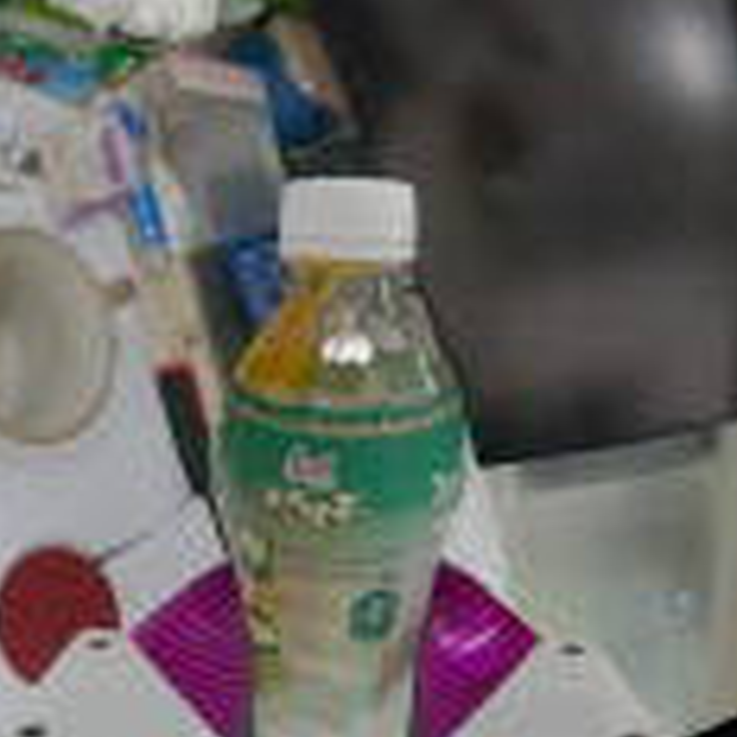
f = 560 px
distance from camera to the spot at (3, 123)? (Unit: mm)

242

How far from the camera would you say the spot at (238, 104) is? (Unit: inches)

16.0

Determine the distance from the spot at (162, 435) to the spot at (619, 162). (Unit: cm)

38.0

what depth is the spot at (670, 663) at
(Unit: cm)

57.9

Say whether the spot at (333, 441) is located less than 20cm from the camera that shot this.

Yes.

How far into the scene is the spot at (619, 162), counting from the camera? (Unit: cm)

35.9

